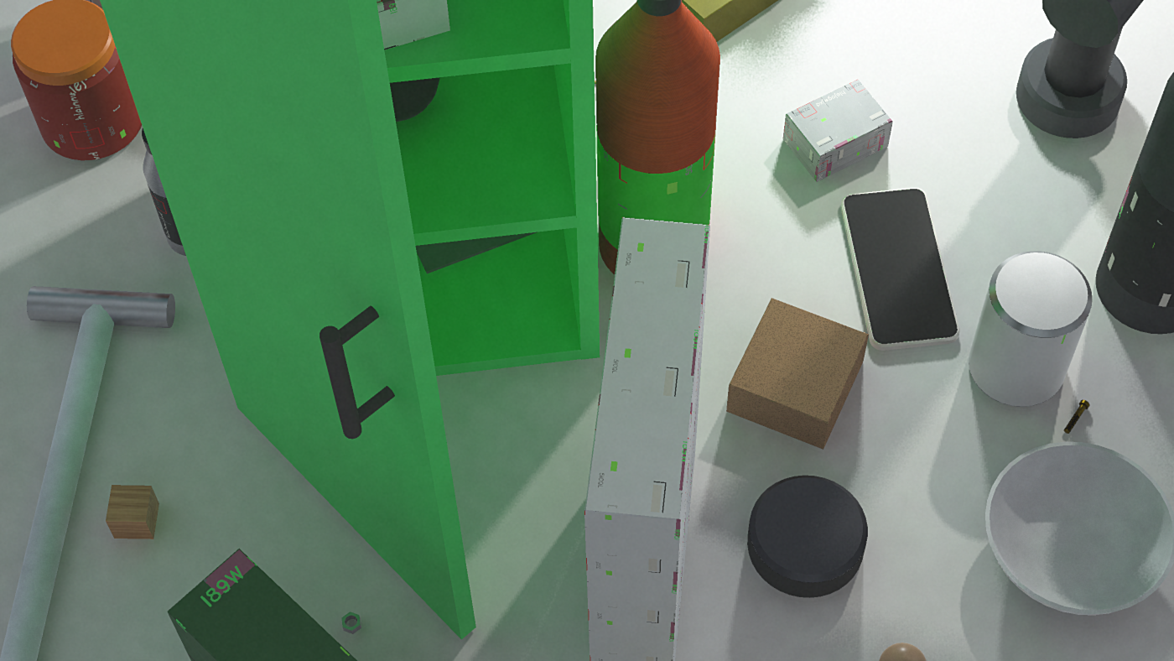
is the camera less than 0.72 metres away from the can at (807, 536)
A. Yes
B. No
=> B. No
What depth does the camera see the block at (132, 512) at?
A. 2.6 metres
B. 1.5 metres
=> B. 1.5 metres
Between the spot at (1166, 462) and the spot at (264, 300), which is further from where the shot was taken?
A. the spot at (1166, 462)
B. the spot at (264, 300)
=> A. the spot at (1166, 462)
